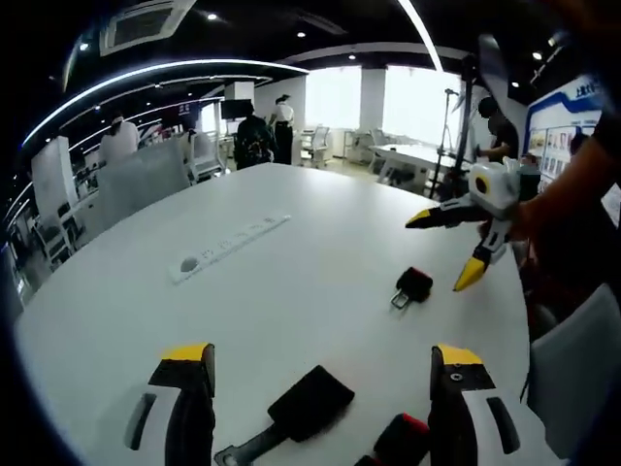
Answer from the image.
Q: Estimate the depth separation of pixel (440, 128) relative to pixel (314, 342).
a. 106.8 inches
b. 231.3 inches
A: a
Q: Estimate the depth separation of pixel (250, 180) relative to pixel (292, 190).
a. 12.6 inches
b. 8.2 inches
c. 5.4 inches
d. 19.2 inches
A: c
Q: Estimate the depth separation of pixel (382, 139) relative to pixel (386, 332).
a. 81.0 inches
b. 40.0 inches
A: a
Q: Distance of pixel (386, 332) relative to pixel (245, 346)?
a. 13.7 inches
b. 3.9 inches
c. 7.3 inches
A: c
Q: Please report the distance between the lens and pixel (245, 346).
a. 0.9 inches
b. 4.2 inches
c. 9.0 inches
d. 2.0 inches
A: c
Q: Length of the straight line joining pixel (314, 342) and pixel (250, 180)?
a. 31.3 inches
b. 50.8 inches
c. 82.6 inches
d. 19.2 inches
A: a
